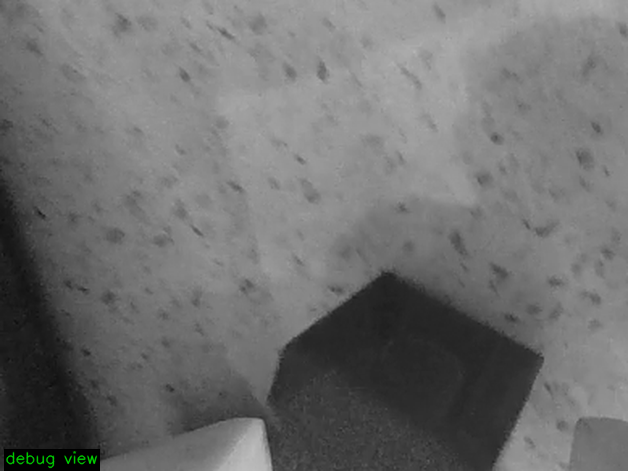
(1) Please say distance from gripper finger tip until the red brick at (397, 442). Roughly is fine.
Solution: 1 cm
